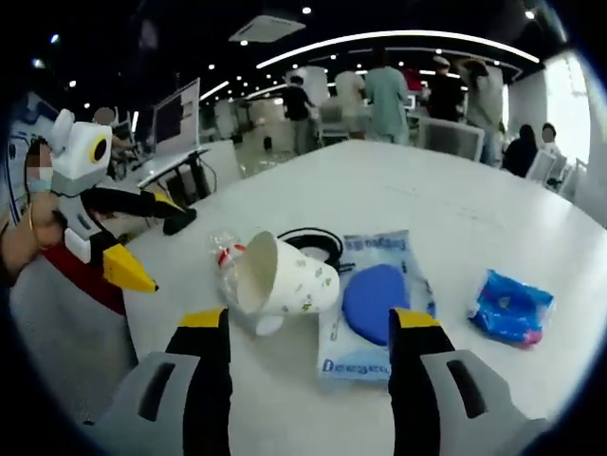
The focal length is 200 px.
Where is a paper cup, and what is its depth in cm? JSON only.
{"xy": [281, 280], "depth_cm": 13.9}
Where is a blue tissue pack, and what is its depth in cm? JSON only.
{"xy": [380, 266], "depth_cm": 24.3}
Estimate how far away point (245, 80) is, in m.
4.073
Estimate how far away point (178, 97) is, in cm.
49.0
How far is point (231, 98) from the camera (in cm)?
418.0
